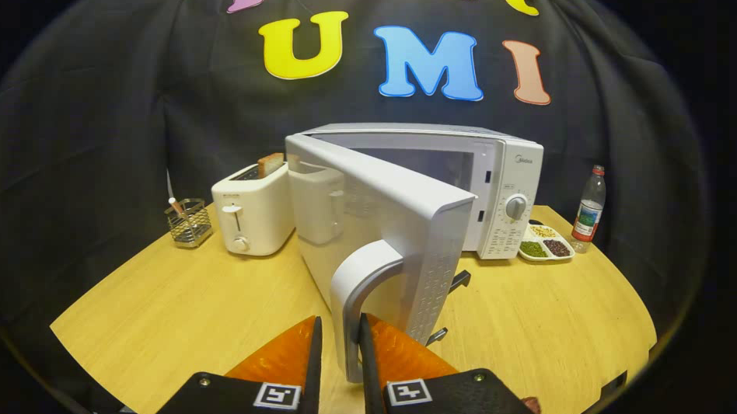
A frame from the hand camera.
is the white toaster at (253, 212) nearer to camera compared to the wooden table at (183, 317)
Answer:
no
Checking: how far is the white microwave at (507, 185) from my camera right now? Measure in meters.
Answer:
0.352 meters
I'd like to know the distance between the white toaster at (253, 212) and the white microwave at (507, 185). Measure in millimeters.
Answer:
429 millimeters
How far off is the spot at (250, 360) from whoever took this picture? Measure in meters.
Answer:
0.081 meters
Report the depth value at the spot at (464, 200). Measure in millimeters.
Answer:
120 millimeters
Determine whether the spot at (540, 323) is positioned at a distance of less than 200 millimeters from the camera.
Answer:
no
